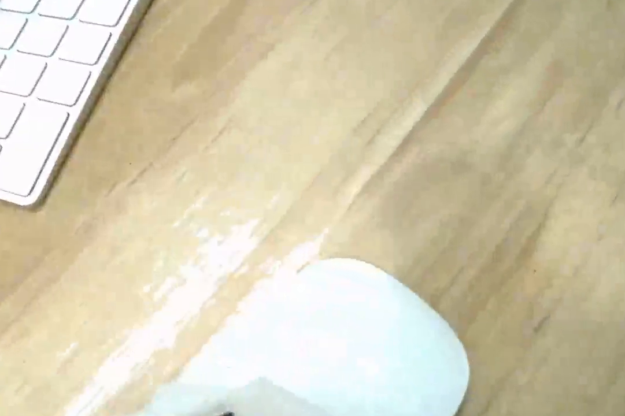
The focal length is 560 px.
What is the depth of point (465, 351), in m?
0.16
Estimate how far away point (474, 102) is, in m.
0.19
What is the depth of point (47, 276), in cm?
17.8
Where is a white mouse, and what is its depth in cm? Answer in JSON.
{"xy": [340, 334], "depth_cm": 14.1}
